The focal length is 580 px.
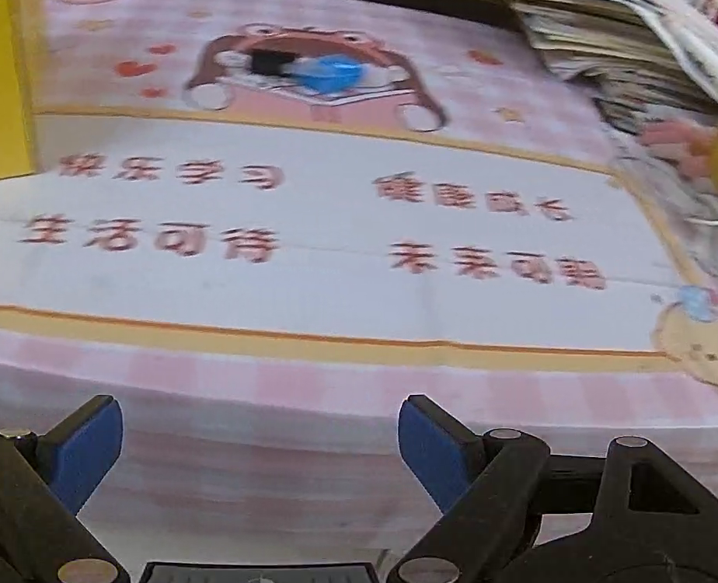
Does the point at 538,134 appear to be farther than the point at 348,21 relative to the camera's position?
No

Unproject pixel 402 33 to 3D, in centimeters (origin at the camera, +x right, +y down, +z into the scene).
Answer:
(5.3, -27.2, 57.7)

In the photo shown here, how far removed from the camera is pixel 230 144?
356 millimetres

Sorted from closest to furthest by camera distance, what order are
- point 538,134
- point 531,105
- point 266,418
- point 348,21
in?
point 266,418
point 538,134
point 531,105
point 348,21

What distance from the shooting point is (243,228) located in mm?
301

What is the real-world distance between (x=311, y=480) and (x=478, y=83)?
404mm

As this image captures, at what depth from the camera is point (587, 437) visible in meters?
0.25

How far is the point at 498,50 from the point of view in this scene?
0.60 m

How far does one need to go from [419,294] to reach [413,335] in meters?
0.03

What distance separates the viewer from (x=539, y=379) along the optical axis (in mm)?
267

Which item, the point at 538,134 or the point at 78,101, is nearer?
the point at 78,101

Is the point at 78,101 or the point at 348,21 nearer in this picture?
the point at 78,101

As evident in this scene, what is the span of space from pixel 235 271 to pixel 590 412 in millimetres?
185

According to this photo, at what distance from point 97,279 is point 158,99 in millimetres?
191

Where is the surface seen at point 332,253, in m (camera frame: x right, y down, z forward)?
(-0.014, -0.020, 0.301)

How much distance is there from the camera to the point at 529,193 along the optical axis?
38.6 cm

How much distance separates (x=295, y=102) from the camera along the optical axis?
416mm

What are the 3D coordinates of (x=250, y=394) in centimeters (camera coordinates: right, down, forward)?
(-4.3, 4.2, 23.0)

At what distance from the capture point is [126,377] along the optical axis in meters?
0.22

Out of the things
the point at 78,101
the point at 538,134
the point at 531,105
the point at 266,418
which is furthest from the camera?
the point at 531,105

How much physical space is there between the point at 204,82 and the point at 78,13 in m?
0.22

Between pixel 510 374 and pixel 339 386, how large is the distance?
0.08m

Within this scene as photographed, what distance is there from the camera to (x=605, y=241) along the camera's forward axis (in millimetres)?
363
